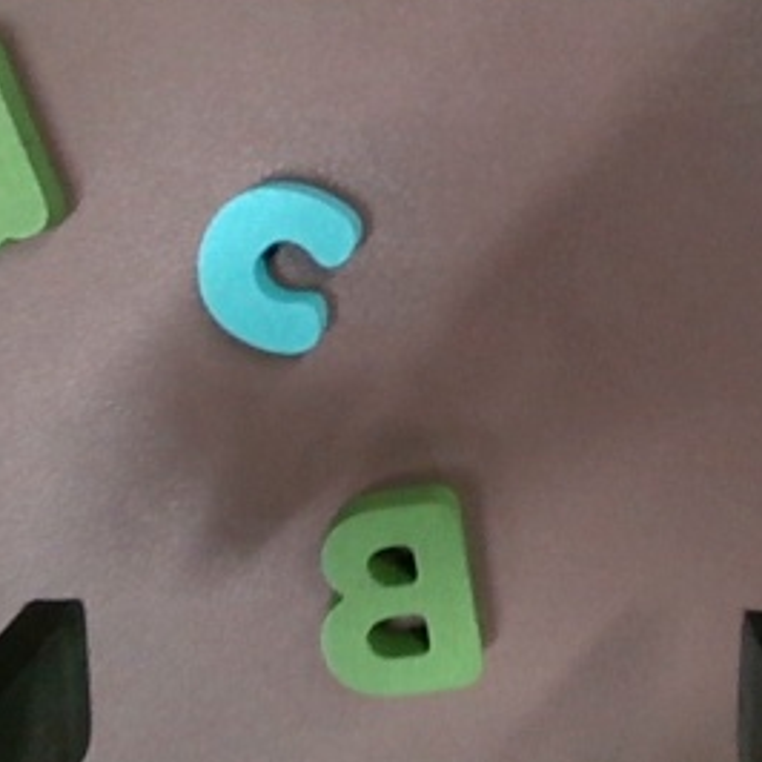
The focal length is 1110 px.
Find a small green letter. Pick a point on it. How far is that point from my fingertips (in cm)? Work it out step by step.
Where the fingertips would meet: pixel (414, 663), depth: about 16.4 cm
Small green letter: pixel (402, 631), depth: about 17.9 cm
Ahead = object depth - fingertip depth = 17.9 - 16.4 = 1.5 cm
Right of the fingertips: about -0.3 cm
Down from the fingertips: about 0.0 cm
Total distance = sqrt(ahead^2 + right^2 + down^2) = sqrt(1.5^2 + (-0.3)^2 + 0.0^2) = 1.5 cm
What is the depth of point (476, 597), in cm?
17.7
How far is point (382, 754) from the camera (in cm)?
18.4
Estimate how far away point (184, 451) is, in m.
0.177
